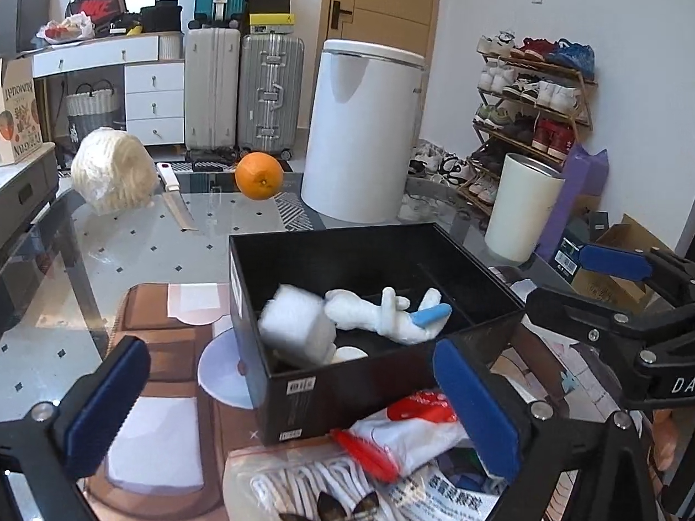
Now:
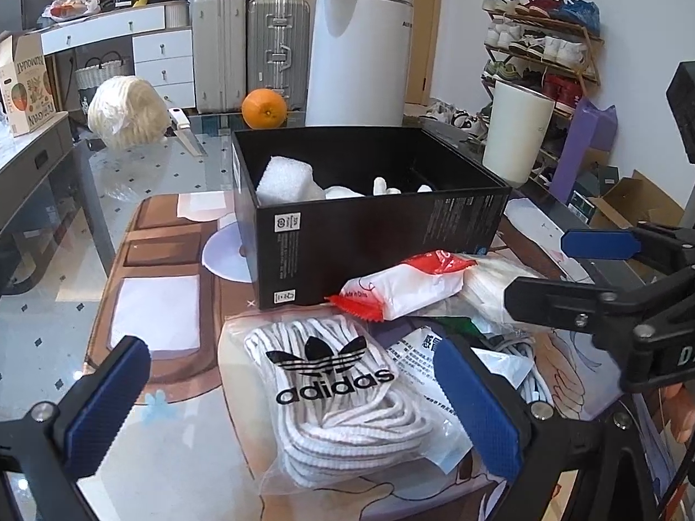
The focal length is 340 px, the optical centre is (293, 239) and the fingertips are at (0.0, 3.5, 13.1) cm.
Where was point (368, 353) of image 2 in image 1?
[381, 512]
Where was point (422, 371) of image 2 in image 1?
[427, 511]
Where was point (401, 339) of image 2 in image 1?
[409, 478]
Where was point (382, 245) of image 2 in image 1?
[393, 389]
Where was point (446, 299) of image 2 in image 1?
[457, 443]
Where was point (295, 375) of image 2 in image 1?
out of view
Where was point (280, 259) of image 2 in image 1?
[289, 411]
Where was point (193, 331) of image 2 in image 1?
[195, 466]
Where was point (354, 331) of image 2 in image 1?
[365, 483]
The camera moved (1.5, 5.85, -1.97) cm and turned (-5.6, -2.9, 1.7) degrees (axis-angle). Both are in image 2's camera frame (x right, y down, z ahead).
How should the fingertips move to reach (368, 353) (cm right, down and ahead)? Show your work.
Same point in image 1: (381, 512)
Lens distortion: too large to triangulate
Depth by eye ≈ 13.9 cm
Right of the camera ≈ 3.3 cm
Down from the camera ≈ 5.0 cm
From the fingertips = (right, down, depth) - fingertips = (3.3, 5.0, 13.9) - (0.0, 3.5, 13.1) = (3.3, 1.5, 0.8) cm
Between the fingers? maybe
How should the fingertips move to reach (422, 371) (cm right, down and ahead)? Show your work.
Same point in image 1: (427, 511)
Lens distortion: too large to triangulate
Depth by eye ≈ 14.6 cm
Right of the camera ≈ 6.2 cm
Down from the camera ≈ 6.4 cm
From the fingertips = (right, down, depth) - fingertips = (6.2, 6.4, 14.6) - (0.0, 3.5, 13.1) = (6.2, 2.9, 1.5) cm
Between the fingers? no
